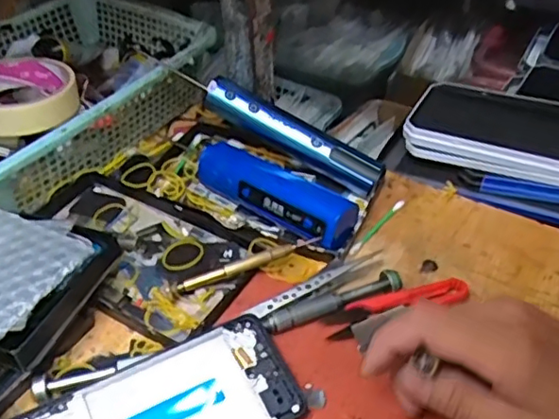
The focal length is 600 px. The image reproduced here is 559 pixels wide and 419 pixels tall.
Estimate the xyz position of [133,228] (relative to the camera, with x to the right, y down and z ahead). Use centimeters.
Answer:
(-11.0, 1.4, 45.1)

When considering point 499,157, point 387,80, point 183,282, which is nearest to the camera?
point 183,282

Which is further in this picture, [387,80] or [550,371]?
[387,80]

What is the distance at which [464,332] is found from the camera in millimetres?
275

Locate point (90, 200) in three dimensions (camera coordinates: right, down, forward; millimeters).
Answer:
(-152, -7, 479)

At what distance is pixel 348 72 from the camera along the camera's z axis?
0.772 meters

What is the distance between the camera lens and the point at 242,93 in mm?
468

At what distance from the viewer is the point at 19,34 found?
55.7 cm

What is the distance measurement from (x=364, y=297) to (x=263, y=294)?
0.066m

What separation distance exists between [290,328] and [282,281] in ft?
0.137

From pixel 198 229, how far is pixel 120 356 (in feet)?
0.372

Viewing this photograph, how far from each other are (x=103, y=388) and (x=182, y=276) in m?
0.096

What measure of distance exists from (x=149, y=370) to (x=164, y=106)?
263 mm

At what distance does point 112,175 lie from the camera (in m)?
0.487

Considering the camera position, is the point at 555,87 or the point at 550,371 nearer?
the point at 550,371

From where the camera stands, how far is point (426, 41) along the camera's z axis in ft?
2.595

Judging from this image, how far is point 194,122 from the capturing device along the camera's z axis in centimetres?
54.9

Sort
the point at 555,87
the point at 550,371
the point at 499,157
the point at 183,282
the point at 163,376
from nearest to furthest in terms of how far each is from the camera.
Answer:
the point at 550,371
the point at 163,376
the point at 183,282
the point at 499,157
the point at 555,87

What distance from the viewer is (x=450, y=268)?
1.375 feet

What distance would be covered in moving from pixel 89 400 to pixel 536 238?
12.66 inches

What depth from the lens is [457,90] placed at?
54.5 centimetres

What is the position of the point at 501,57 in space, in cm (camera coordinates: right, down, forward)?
(24.8, -16.9, 66.4)

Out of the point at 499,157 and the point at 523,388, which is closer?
the point at 523,388
